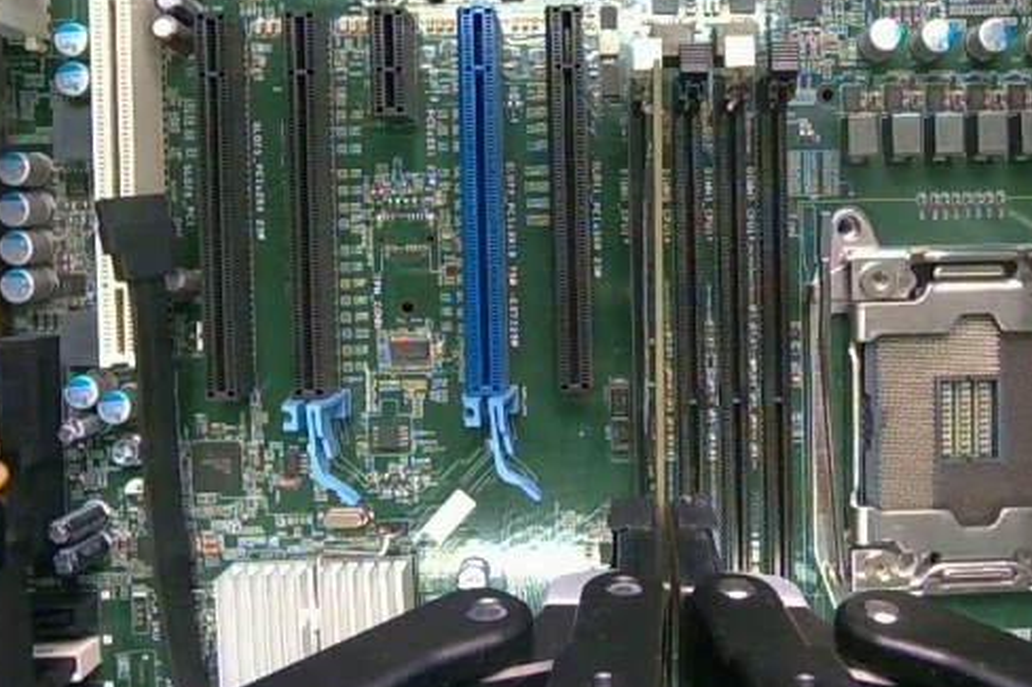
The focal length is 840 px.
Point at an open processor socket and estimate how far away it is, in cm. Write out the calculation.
Pixel: (969, 417)
Edges: (967, 248), (971, 593)
Apparent size = sqrt((971 - 967)**2 + (593 - 248)**2) = 345 px
Physical size ~ 8.4 cm
Distance = focal length * physical size / apparent size = 840 * 8.4 / 345 = 20.5 cm
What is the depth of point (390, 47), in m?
0.194
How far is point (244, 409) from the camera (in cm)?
20.2
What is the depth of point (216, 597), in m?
0.192
